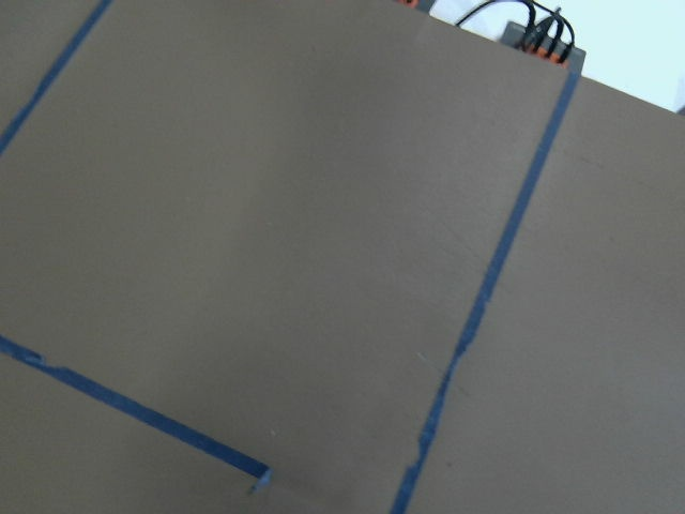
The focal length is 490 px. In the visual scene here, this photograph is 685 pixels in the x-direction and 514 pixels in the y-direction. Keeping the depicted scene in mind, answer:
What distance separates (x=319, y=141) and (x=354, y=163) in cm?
3.5

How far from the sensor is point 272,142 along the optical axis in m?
0.405

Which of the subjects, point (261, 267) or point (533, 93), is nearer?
point (261, 267)

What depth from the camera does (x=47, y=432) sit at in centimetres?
34.0

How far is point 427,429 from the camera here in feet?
1.150

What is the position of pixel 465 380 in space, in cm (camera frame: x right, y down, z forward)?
(8.8, 9.1, 36.0)

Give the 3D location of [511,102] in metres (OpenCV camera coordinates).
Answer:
(0.143, -0.131, 0.423)

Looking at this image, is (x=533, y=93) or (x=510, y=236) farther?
(x=533, y=93)

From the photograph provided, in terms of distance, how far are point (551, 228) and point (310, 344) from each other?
0.692ft

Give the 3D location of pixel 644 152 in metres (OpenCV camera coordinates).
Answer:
(0.253, -0.087, 0.416)

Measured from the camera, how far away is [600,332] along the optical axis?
0.374m

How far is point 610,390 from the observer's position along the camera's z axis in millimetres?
363

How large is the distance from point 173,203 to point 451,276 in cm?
22.3

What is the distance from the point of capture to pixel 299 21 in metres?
0.437

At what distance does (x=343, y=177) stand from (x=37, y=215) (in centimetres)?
23.8

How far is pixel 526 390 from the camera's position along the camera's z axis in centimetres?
36.0

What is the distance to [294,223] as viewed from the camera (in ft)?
1.271

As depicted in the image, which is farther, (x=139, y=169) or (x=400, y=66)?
(x=400, y=66)

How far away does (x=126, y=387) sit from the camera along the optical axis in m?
0.350

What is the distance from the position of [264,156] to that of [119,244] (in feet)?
0.430

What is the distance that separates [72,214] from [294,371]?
0.691 feet

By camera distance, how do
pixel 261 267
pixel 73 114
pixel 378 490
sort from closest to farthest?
1. pixel 378 490
2. pixel 261 267
3. pixel 73 114

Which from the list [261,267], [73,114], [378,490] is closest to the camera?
[378,490]
